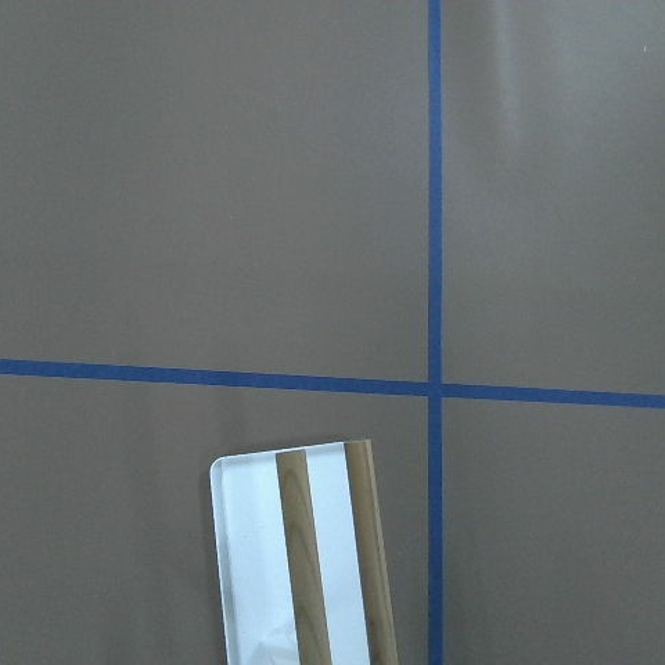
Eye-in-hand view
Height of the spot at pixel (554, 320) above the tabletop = 0 mm
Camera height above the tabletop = 440 mm
